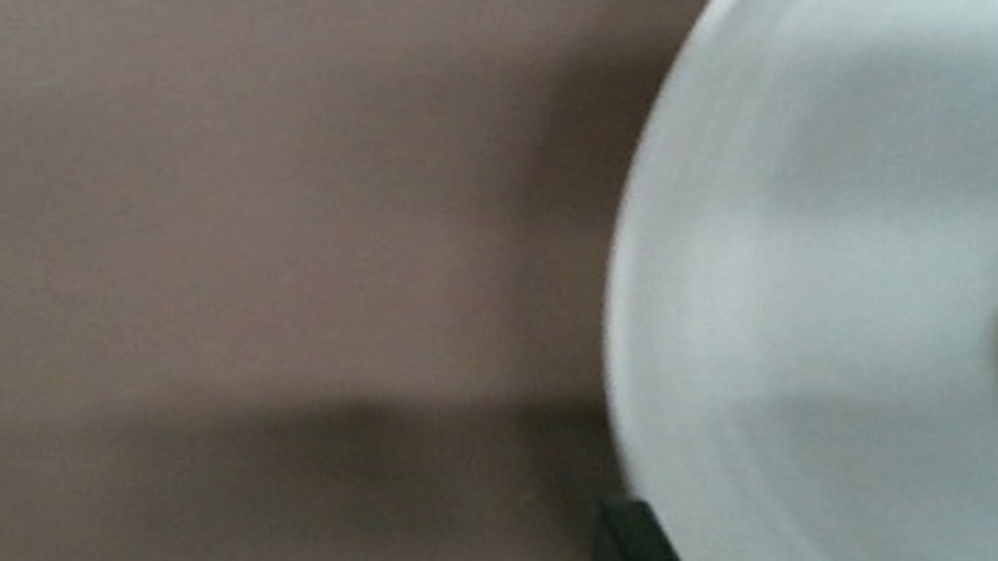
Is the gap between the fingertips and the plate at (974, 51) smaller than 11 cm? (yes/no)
no
